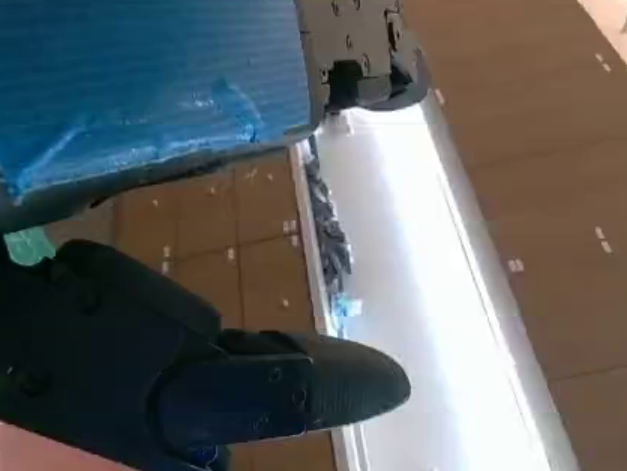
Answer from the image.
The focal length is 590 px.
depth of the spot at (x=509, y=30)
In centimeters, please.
approx. 306.0 centimeters
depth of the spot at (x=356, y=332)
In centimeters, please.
approx. 246.8 centimeters
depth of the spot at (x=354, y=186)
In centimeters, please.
approx. 291.3 centimeters
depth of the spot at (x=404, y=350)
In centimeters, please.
approx. 238.4 centimeters
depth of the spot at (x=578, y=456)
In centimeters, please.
approx. 182.5 centimeters
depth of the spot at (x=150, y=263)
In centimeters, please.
approx. 247.8 centimeters
